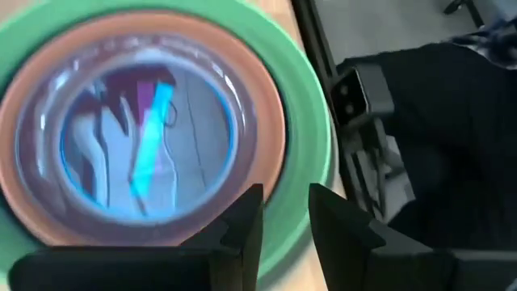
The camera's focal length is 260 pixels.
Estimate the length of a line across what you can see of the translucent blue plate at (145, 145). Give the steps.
Real span ≈ 15.5 cm
Edges: (16, 138), (254, 141)
Span in the image = √((254 − 16)² + (141 − 138)²) = 238 px
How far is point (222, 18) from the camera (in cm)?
22.7
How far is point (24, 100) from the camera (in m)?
0.170
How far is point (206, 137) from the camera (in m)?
0.200
